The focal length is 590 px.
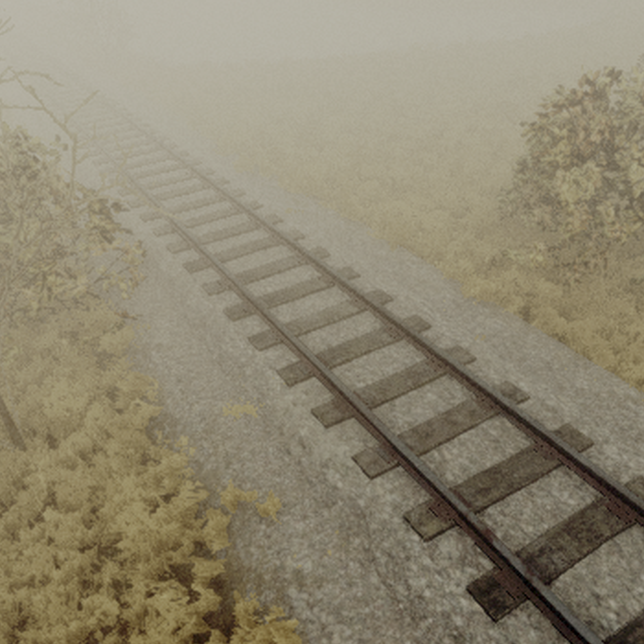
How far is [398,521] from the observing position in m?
6.14

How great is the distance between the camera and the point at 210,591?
19.9 feet

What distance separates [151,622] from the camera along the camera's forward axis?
5.78 meters

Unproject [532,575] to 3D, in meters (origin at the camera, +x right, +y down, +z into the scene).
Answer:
(1.96, 2.36, 5.23)

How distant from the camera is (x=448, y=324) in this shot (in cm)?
927

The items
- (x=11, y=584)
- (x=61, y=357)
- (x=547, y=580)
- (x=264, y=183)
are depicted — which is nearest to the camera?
(x=547, y=580)

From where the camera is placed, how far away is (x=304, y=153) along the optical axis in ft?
57.8

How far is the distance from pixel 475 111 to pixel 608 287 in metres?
12.4

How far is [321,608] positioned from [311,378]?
3444mm

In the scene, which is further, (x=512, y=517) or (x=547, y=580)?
(x=512, y=517)

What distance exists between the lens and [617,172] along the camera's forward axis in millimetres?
10591

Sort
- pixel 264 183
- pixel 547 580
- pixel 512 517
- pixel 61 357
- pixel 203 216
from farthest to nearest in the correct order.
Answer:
pixel 264 183 → pixel 203 216 → pixel 61 357 → pixel 512 517 → pixel 547 580

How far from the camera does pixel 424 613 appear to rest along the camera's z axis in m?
5.34

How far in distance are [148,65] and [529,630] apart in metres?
34.1

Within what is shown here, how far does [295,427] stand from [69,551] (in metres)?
3.00

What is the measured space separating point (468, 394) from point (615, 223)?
3970mm

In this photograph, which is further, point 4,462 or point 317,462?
point 4,462

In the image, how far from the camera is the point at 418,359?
8.53 metres

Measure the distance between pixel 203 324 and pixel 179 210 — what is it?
4.92 metres

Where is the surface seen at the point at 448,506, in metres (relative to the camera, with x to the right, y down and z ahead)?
(1.36, 2.00, 6.15)

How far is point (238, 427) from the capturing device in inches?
309

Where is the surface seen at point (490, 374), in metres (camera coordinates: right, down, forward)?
(2.35, 0.75, 8.10)

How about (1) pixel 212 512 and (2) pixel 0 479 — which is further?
(2) pixel 0 479
